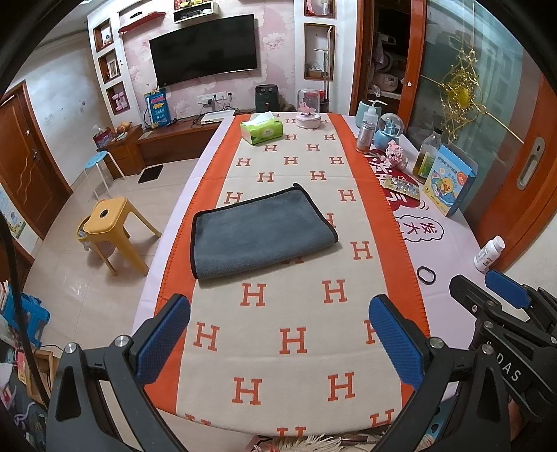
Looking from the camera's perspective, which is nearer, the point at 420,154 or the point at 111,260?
the point at 420,154

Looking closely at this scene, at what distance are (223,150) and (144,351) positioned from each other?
0.752 meters

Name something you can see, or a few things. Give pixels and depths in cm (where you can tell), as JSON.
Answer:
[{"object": "yellow stool", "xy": [111, 229], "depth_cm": 93.8}, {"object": "green tissue box", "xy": [261, 130], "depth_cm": 70.0}, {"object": "pink glass-dome ornament", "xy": [308, 109]}, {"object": "blue carton", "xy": [449, 182], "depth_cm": 44.4}]

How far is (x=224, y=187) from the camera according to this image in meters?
0.576

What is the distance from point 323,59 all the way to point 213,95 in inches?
47.01

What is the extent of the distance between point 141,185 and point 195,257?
6.663 feet

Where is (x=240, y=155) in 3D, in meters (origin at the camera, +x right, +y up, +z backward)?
(-0.126, 0.271, -0.684)

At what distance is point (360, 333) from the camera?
0.324 m

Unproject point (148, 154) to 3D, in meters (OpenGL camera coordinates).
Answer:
(-1.454, 0.922, -1.985)

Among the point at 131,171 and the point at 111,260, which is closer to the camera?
the point at 111,260

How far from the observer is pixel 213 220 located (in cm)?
48.4

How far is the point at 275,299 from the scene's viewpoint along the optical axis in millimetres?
374

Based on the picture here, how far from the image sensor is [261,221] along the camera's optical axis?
47.7 cm

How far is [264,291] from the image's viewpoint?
38.5 cm

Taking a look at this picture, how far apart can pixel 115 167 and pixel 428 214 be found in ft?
9.306

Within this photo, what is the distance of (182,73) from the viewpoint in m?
1.574

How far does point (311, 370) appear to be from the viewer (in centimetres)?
29.2

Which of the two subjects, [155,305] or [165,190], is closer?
[155,305]
